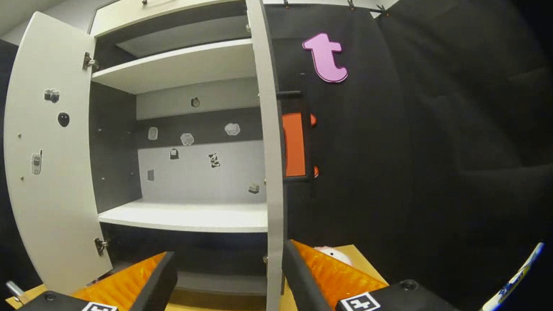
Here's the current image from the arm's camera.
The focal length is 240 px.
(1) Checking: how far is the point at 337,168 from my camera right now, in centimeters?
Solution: 96.8 centimeters.
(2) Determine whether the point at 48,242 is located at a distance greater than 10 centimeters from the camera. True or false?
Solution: true
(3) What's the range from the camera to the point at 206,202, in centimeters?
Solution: Looks like 72.5 centimeters.
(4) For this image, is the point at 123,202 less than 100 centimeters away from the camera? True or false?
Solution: true
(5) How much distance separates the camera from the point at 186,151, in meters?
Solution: It's 0.775 meters away.
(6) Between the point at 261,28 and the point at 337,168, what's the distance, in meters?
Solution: It's about 0.835 meters.
